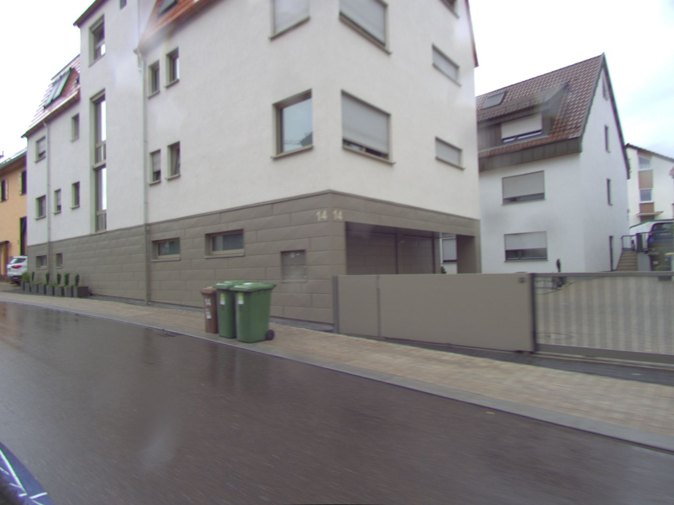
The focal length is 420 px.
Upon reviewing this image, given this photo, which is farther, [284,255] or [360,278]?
[284,255]

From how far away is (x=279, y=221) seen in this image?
32.2 feet

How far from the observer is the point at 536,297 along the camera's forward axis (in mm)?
6335

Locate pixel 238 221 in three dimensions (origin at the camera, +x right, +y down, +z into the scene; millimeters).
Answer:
(-2547, -784, 10826)

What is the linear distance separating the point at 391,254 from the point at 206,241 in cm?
576

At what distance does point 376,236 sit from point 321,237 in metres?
4.33

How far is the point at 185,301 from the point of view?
1234 cm

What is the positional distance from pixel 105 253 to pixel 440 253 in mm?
12800

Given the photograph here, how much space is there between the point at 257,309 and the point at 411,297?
9.19 feet

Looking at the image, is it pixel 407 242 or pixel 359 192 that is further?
pixel 407 242

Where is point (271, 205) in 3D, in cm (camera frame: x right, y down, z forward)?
(-156, -110, 1001)

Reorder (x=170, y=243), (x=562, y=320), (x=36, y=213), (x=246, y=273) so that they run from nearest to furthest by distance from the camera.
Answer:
(x=562, y=320) → (x=246, y=273) → (x=170, y=243) → (x=36, y=213)

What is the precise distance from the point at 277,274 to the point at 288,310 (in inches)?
34.3

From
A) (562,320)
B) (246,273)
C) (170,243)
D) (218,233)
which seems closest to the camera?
(562,320)

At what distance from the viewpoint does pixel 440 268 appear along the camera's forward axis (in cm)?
1629

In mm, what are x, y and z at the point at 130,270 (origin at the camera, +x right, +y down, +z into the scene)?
(-7212, 618, 14663)

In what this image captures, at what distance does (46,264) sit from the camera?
19.8m

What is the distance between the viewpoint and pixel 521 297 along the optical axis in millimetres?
6390

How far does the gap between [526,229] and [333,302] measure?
49.5 feet

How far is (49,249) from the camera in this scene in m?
19.9

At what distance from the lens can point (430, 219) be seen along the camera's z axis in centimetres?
1228

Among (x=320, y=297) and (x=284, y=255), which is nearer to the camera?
(x=320, y=297)

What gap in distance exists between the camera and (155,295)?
13531mm
